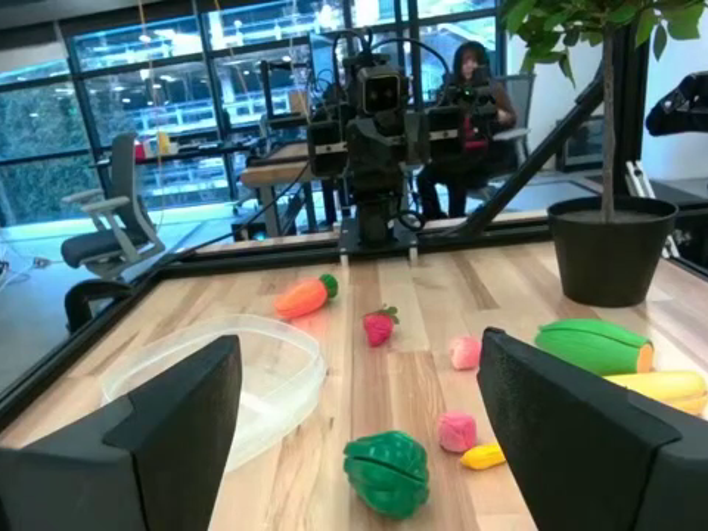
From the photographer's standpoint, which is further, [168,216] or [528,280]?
[168,216]

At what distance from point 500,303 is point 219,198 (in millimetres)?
4267

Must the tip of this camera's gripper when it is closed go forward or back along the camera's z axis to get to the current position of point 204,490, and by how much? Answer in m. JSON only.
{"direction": "back", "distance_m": 0.029}

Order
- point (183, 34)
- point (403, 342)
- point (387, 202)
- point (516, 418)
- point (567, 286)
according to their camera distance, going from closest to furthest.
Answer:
point (516, 418) < point (403, 342) < point (567, 286) < point (387, 202) < point (183, 34)

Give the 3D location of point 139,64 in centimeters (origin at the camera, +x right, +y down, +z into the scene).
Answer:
(-197.3, -185.3, 423.4)

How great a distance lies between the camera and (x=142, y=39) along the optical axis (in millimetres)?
4196

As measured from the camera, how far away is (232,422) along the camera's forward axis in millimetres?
96

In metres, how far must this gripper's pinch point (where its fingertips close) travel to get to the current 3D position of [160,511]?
0.056

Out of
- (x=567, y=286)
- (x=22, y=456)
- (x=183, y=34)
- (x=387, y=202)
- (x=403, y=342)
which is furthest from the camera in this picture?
(x=183, y=34)

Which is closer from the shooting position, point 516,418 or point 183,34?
point 516,418

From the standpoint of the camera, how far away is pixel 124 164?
279.2cm

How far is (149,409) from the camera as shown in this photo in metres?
0.067

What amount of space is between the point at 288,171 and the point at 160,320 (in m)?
1.550

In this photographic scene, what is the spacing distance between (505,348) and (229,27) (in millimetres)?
4767

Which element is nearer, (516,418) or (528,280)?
(516,418)

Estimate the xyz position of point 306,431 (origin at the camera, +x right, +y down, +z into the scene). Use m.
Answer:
(-0.039, 0.132, 0.377)

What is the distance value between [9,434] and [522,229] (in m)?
0.725

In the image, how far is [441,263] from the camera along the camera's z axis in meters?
0.721

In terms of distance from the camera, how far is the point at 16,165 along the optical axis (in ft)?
14.374

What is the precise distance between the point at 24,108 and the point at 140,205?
2596mm

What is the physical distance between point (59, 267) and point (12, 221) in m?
1.224

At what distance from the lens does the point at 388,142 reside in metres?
0.547

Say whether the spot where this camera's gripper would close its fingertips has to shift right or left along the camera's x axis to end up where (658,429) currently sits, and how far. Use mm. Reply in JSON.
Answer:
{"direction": "right", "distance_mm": 39}

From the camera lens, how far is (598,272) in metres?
0.522

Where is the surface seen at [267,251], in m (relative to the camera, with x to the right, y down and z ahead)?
(-0.150, -0.024, 0.820)

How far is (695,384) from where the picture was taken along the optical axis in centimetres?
35.3

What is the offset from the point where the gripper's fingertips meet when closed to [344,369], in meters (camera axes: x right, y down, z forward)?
(-0.010, 0.079, 0.349)
